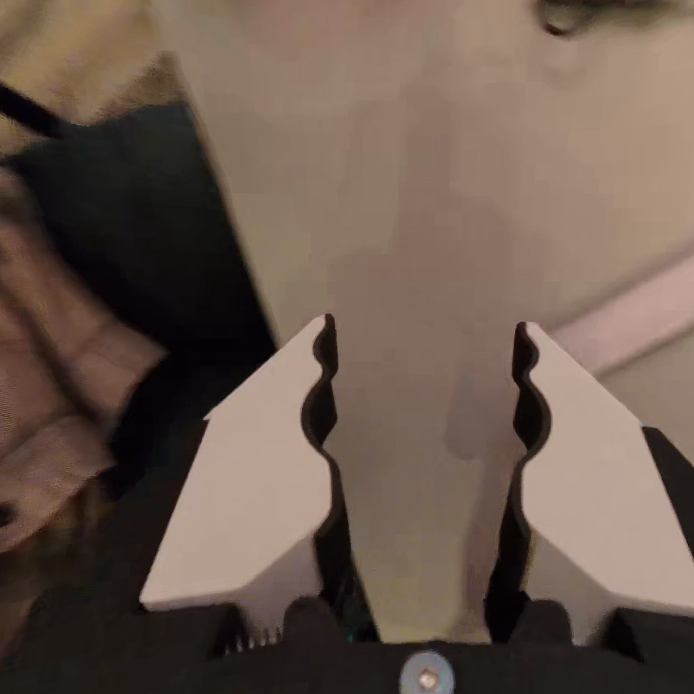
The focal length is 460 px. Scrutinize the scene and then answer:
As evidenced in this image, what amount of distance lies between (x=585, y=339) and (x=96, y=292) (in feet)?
0.970

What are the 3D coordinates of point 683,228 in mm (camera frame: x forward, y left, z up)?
(148, -122, 43)

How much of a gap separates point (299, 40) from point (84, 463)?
23.9 centimetres

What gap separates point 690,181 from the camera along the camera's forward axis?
0.150m

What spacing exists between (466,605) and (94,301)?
0.279m

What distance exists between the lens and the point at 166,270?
0.324 metres

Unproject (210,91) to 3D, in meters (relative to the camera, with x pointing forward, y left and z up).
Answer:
(0.282, 0.072, 0.143)

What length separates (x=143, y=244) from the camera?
0.322 meters

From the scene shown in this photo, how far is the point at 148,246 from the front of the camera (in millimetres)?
322

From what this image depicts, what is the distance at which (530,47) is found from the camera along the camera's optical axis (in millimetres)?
190

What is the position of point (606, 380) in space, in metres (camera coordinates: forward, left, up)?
(0.152, -0.096, -0.012)

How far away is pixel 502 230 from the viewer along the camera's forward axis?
0.599 ft

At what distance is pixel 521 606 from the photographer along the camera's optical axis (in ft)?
0.492

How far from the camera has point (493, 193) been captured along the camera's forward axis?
0.614 ft

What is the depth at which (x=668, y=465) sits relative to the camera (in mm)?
72

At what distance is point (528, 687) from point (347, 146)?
22.7 centimetres

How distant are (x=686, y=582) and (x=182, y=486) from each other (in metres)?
0.079
